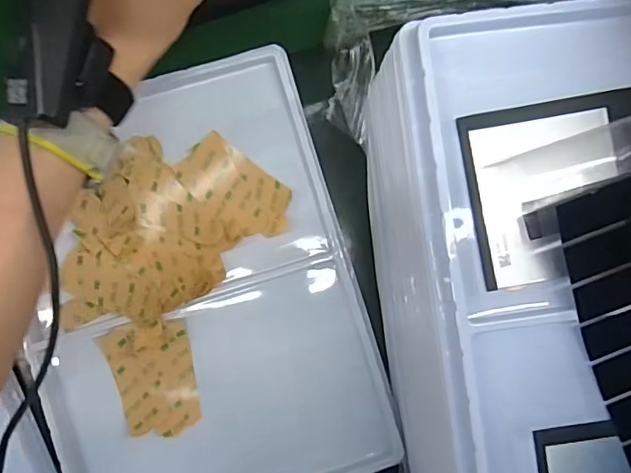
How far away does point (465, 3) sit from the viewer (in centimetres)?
42.4

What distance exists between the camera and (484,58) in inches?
11.38

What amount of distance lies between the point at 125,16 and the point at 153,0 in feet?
0.066

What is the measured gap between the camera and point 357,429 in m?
0.403

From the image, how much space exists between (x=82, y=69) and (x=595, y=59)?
259 millimetres

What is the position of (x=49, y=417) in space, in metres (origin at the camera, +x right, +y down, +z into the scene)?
(-0.190, 0.129, 0.373)

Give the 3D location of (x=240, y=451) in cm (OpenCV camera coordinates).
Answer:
(-5.8, 16.6, 40.7)

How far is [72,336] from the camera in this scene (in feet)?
1.258

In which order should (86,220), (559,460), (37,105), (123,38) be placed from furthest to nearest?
(86,220) > (123,38) > (559,460) > (37,105)

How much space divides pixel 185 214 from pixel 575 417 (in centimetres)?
28.0

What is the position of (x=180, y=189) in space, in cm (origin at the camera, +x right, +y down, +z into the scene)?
(-10.0, -3.4, 39.8)

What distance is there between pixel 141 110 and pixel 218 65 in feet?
0.218

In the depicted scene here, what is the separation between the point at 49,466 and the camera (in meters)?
0.372

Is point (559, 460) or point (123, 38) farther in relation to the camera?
point (123, 38)

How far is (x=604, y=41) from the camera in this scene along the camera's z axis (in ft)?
0.949

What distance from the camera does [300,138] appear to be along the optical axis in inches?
16.11

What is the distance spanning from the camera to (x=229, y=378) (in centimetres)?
40.5

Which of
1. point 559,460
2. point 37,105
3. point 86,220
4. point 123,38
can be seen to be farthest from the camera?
point 86,220

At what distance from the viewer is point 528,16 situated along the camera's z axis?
0.290m

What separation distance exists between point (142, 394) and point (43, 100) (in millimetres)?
223

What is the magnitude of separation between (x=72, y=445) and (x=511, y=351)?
30.5 cm

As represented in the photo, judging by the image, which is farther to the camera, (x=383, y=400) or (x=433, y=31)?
(x=383, y=400)
